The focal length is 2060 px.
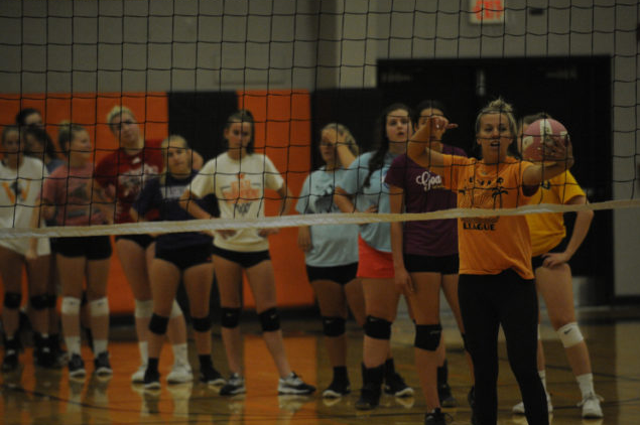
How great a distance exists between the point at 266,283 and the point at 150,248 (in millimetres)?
1325

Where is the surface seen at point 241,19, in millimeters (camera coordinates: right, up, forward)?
(-904, 2219, 23709)

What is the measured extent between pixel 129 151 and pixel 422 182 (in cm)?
420

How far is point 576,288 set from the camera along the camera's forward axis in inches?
986

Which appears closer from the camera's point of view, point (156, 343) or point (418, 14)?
point (156, 343)

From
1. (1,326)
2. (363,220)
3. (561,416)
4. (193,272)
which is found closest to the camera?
(363,220)

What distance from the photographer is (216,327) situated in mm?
22779

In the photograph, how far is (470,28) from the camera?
23.8 meters

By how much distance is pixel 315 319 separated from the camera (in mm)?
24102

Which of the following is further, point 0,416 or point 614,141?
point 614,141

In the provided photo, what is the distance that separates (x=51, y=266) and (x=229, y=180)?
11.9 feet

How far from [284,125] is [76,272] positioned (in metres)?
8.26

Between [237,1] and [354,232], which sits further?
[237,1]

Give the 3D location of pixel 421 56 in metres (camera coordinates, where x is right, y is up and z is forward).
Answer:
(1.16, 1.77, 23.40)

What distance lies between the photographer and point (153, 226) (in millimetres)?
9387

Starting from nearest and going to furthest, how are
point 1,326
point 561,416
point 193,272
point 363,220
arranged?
1. point 363,220
2. point 561,416
3. point 193,272
4. point 1,326

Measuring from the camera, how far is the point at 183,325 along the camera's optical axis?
14.8 meters

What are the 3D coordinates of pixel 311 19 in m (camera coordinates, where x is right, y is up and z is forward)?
(-0.09, 2.23, 23.80)

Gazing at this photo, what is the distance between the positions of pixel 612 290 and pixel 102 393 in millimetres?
11955

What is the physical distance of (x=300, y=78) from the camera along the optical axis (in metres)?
24.0

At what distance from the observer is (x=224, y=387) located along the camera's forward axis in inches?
537

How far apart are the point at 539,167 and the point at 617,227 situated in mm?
16369

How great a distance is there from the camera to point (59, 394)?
553 inches
